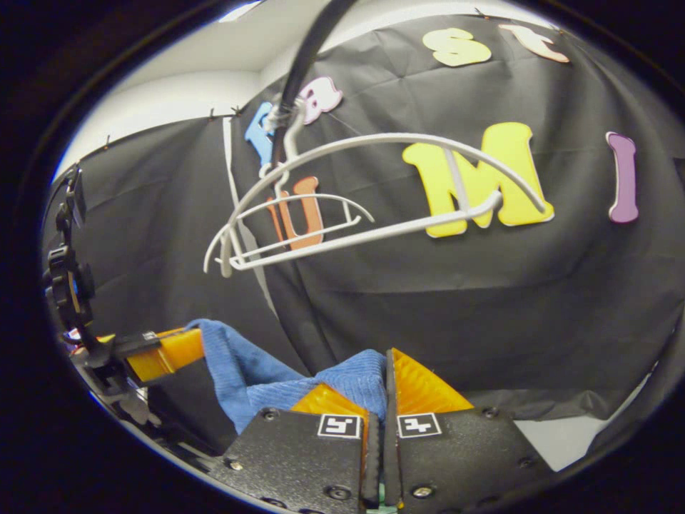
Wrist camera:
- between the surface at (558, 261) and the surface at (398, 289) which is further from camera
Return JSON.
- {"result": "surface at (398, 289)"}
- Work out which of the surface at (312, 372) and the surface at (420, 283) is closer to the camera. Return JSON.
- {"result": "surface at (420, 283)"}
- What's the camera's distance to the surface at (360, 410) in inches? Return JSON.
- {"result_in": 2.8}
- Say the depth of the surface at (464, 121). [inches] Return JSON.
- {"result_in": 17.6}
